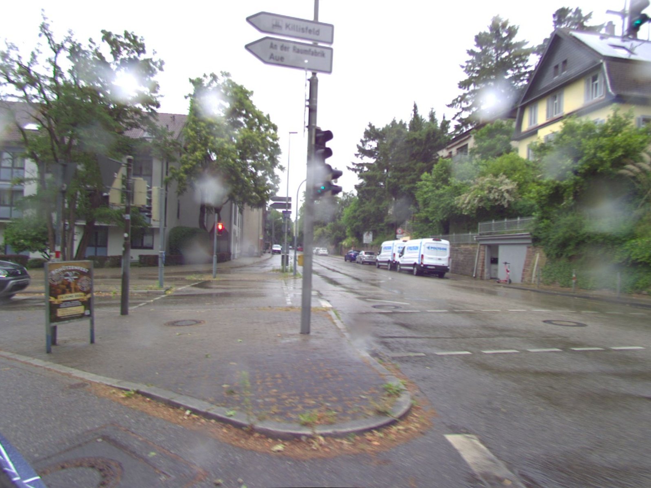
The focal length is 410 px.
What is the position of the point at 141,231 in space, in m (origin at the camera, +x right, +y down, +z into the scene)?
(-14.24, -0.94, 31.21)

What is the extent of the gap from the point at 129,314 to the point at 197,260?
22763 mm

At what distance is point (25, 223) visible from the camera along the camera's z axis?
78.2 ft

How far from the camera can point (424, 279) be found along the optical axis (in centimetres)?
2620

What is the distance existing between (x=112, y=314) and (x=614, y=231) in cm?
1840

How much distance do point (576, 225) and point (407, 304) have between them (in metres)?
11.6

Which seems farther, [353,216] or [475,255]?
[353,216]

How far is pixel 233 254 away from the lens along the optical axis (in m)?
44.0

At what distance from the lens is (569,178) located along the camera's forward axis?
19151mm

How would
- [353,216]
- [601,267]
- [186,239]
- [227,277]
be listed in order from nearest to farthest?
[601,267]
[227,277]
[186,239]
[353,216]

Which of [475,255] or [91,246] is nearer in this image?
[475,255]

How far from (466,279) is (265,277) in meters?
13.6

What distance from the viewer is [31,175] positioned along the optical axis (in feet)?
95.9

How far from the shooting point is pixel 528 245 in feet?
73.9

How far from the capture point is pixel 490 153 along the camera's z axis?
3760 centimetres

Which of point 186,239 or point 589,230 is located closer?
point 589,230

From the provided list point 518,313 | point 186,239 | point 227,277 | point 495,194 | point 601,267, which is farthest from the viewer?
point 186,239

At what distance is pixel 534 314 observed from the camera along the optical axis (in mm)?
9633

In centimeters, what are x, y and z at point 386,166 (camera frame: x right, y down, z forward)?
(719, -887, 4797)

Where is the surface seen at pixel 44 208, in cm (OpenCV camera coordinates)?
(-1768, -219, 2525)

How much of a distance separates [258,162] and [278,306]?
74.5 ft

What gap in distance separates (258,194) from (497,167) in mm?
20795

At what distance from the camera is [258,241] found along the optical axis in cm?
5553
